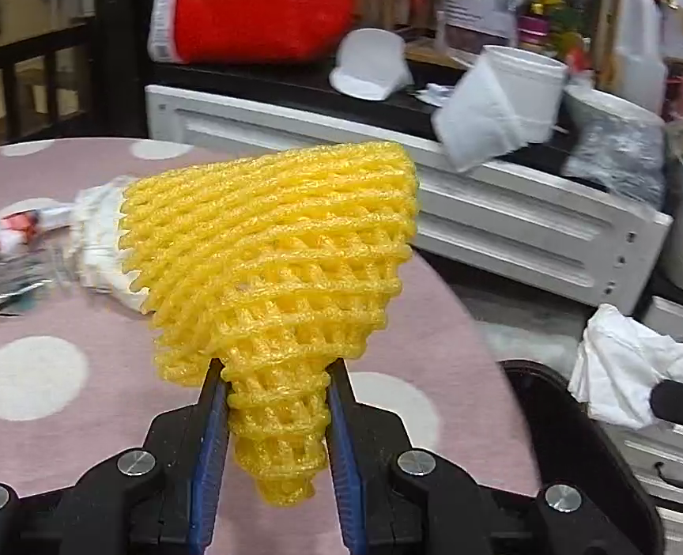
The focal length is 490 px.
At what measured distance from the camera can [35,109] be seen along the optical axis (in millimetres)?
1083

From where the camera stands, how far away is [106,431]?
213mm

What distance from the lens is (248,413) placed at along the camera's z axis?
4.22 inches

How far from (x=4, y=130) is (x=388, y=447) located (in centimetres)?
134.1

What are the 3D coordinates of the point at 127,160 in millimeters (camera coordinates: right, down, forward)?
(-225, -124, 468)

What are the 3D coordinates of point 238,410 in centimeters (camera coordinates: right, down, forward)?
(-2.3, 3.1, 10.7)

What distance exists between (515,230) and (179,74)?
1.765ft

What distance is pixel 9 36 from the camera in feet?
2.975

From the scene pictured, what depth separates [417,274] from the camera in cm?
34.7

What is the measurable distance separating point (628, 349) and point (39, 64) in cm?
137.8

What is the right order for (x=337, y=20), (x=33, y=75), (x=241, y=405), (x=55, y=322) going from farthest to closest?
(x=33, y=75)
(x=337, y=20)
(x=55, y=322)
(x=241, y=405)

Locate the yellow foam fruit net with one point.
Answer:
(278,266)

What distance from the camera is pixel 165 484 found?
0.073 m

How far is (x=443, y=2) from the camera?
0.665 m

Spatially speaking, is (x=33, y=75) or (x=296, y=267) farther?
(x=33, y=75)

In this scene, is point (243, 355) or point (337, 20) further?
point (337, 20)

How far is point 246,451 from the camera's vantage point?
112 mm

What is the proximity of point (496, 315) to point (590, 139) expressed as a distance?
0.296 meters
